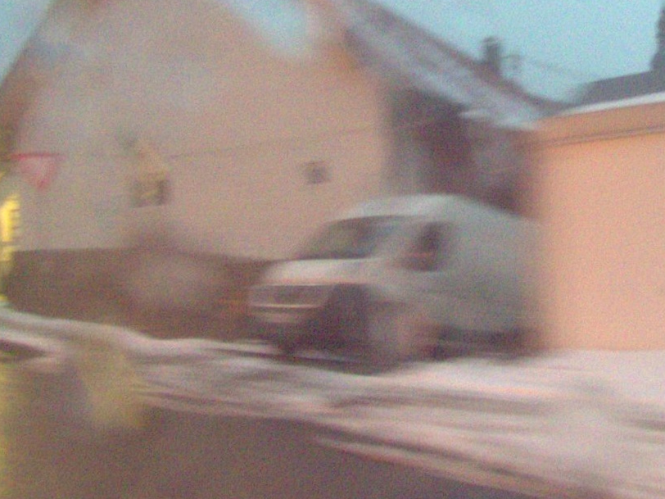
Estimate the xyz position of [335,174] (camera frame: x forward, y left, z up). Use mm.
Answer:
(15671, -90, 1396)

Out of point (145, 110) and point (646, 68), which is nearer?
point (646, 68)

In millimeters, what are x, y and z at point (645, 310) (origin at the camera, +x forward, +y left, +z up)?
(7615, -3036, -580)

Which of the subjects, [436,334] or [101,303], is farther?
[101,303]

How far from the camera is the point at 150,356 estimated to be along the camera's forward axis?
1050 centimetres

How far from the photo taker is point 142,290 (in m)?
12.7

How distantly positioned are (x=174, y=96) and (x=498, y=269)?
8921mm

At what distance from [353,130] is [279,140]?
5.44ft

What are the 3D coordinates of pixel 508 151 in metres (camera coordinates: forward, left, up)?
(15.48, -3.42, 1.84)

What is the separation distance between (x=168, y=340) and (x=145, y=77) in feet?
26.7

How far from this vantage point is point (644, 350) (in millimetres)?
7572

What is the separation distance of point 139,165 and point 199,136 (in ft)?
5.37

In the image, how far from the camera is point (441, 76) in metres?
17.0

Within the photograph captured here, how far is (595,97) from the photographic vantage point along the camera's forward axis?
8.66m

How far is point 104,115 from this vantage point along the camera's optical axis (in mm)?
18855

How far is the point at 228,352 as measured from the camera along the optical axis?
10.5 metres

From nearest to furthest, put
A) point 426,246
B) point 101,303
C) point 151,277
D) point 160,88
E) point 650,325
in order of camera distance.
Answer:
point 650,325 < point 426,246 < point 151,277 < point 101,303 < point 160,88

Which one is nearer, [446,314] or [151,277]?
[446,314]

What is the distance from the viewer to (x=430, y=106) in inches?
644

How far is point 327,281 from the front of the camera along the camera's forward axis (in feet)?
33.1

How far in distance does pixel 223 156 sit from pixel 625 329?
10.9 meters

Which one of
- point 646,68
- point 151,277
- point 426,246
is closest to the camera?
point 646,68

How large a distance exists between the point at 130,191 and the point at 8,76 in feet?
12.3
